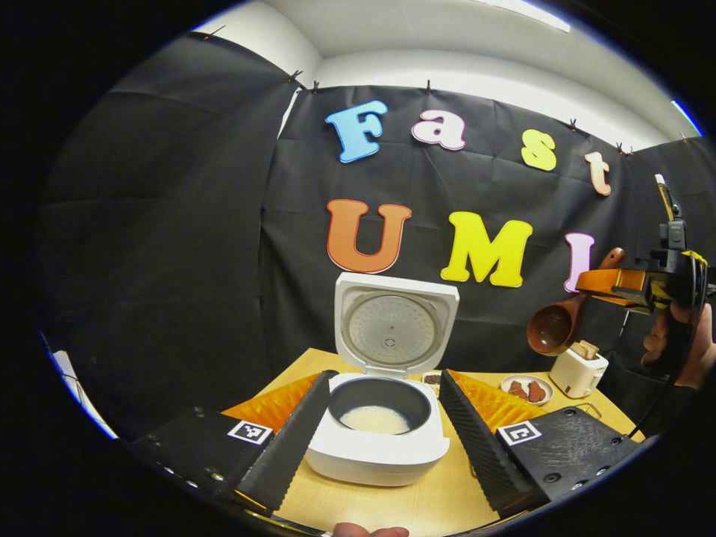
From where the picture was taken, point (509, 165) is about 70.9 centimeters away.
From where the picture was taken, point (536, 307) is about 71.4 centimeters away.
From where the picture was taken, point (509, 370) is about 74.9 centimeters away.
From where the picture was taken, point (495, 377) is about 62.8 centimeters away.
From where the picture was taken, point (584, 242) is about 61.5 centimeters away.
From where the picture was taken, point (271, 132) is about 76.9 centimeters away.
